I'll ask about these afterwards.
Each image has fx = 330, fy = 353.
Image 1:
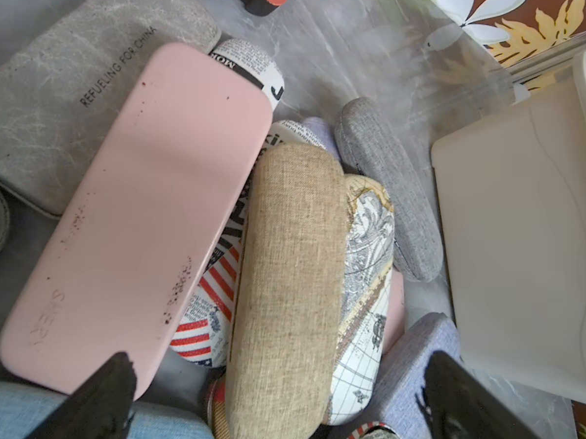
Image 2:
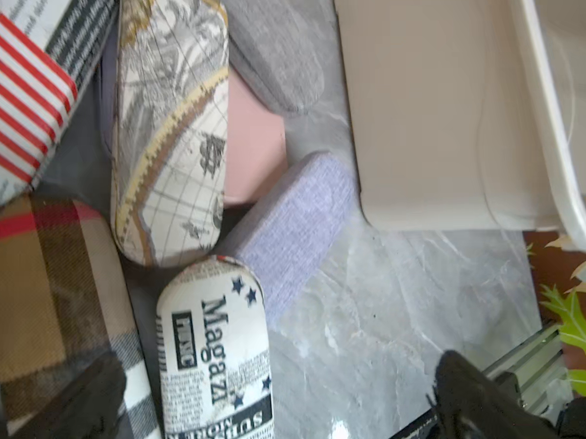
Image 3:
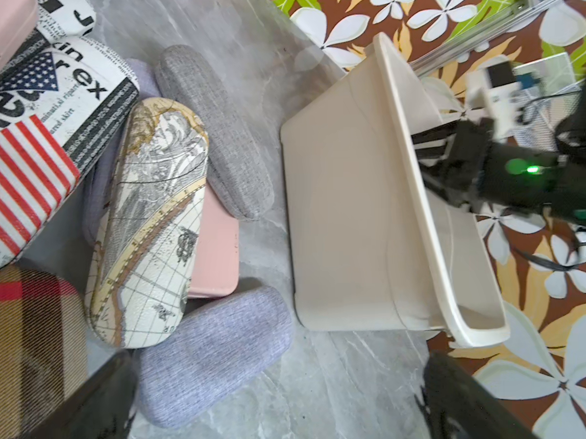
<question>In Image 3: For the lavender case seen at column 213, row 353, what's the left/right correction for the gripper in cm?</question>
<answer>Left: 4.9 centimeters</answer>
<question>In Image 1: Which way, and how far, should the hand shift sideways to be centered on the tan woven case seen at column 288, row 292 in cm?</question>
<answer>Right: 0.5 centimeters</answer>
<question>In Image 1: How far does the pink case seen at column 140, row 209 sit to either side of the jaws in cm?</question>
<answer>Left: 6.5 centimeters</answer>
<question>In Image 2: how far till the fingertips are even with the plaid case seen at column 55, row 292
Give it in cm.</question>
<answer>5.6 centimeters</answer>
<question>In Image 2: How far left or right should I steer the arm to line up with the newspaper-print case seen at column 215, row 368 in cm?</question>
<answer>Left: 3.2 centimeters</answer>
